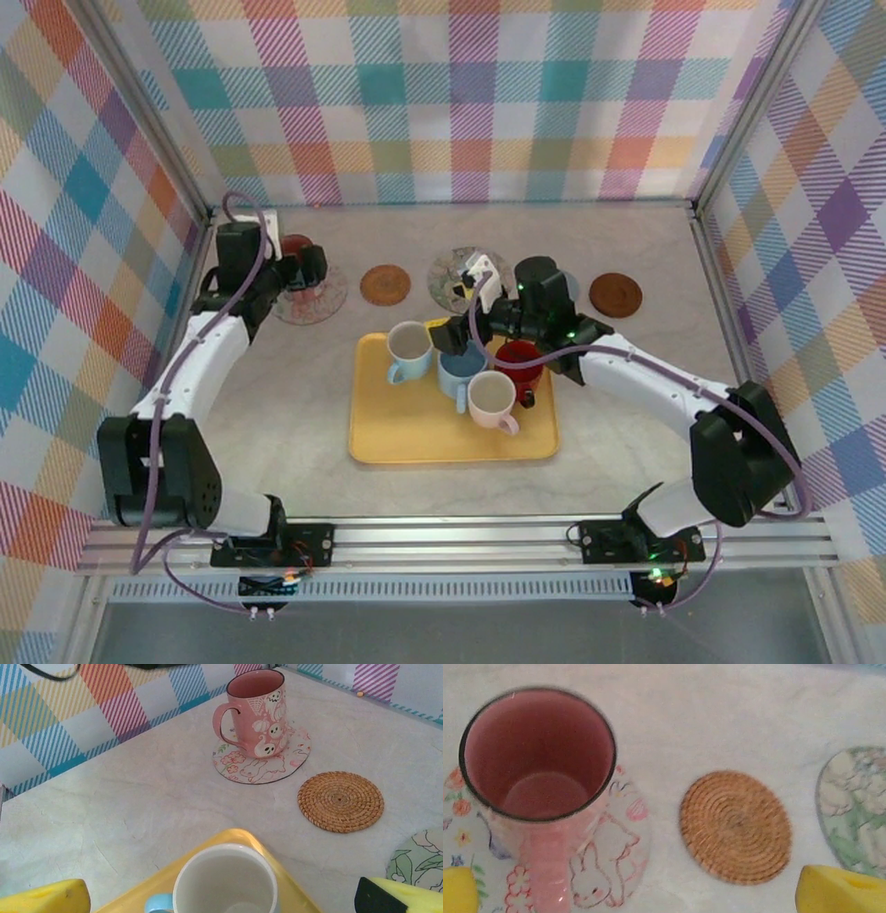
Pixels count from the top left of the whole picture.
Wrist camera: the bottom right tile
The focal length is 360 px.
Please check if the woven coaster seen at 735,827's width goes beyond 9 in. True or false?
False
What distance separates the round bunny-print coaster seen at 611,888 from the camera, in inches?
It's roughly 11.2 in from the lens.
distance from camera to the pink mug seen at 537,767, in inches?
The pink mug seen at 537,767 sits about 11.7 in away.
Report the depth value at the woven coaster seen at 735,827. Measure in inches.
It's 12.9 in away.
